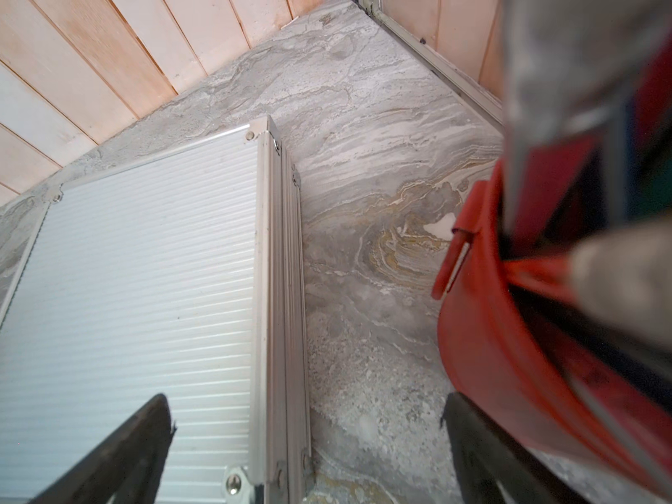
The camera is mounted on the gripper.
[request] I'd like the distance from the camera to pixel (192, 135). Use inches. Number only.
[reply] 12.8
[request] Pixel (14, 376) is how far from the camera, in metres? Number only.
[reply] 0.161
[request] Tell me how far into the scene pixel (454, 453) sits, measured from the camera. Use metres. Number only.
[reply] 0.098
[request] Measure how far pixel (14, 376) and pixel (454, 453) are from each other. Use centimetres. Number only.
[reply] 25.2
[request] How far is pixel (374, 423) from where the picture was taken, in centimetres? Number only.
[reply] 16.6
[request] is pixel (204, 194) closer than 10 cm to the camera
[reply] no
